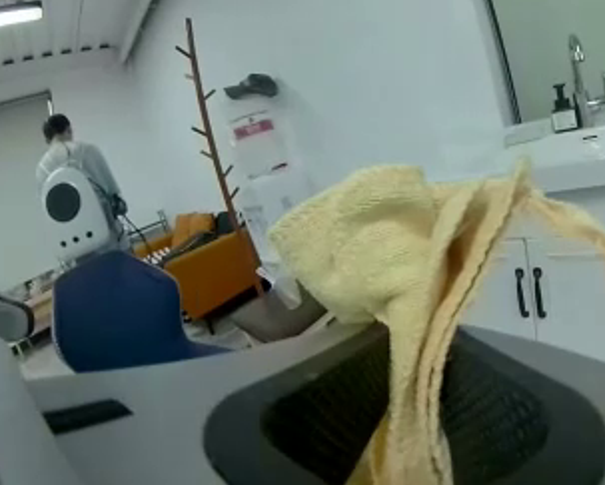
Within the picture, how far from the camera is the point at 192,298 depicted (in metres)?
2.097

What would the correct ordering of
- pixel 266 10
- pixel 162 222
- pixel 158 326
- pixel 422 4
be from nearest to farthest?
1. pixel 422 4
2. pixel 158 326
3. pixel 266 10
4. pixel 162 222

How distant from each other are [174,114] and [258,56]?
1.558 meters

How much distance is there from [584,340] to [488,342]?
0.665 metres

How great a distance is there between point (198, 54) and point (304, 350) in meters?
2.557

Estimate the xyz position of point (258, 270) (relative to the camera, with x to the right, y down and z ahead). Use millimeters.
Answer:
(-254, 162, 1864)

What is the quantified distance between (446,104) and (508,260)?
65.9 cm

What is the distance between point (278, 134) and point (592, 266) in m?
1.499

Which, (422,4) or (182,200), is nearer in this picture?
(422,4)

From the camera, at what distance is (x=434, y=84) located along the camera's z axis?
0.894 m

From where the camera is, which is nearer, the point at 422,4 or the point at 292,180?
the point at 422,4

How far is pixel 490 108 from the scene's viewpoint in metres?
0.780

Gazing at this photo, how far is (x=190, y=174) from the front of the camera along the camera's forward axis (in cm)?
295.9

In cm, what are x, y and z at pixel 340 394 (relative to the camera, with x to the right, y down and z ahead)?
(0.9, 4.4, 8.7)

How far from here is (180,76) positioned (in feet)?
8.026

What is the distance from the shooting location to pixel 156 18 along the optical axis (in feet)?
8.438

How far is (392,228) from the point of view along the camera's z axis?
3.93 inches

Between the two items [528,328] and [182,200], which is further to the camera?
[182,200]

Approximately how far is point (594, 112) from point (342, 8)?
1.068 meters

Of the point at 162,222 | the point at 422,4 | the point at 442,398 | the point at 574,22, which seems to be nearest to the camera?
the point at 442,398

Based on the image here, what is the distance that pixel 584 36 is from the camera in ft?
1.703

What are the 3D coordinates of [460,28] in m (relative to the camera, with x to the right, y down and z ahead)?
(0.472, -0.701, 0.732)

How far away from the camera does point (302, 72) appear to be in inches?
53.68
